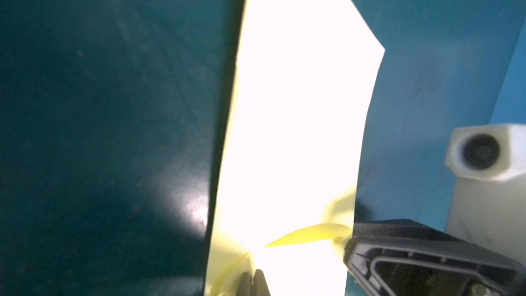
Question: Approach-axis distance from fingertips to the yellow paper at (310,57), please.
A: 0.036 metres
B: 0.060 metres
Answer: A

Question: Give me the in-plane correction for aiming the gripper at the yellow paper.
A: right by 0.026 metres, down by 0.085 metres
B: left by 0.026 metres, up by 0.085 metres
C: left by 0.026 metres, down by 0.085 metres
D: right by 0.026 metres, up by 0.085 metres
Answer: D

